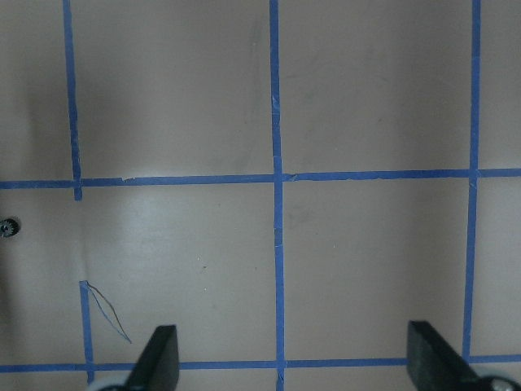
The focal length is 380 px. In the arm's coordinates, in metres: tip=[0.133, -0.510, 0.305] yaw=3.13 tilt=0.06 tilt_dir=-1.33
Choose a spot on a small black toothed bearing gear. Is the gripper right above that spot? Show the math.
Small black toothed bearing gear: pixel (10, 227)
Going straight down, the gripper lands at: (276, 233)
Error right in the image ≈ -0.327 m
Error up in the image ≈ 0.012 m
Image right, in the arm's axes = (cos(yaw), sin(yaw)) = (cos(3.13), sin(3.13)) = (-1.000, 0.012)
Image up, in the arm's axes = (-sin(yaw), cos(yaw)) = (-0.012, -1.000)
Move = error right · image right + error up · image up = -0.327 · (-1.000, 0.012) + 0.012 · (-0.012, -1.000) = (0.327, -0.016) m
Goal = tip + move = (0.133, -0.510) + (0.327, -0.016) = (0.460, -0.526) m
Length of the move = √(0.327² + (-0.016)²) = 0.327 m
Lined up (within 0.02 m)? 0.327 ≥ 0.02, so no
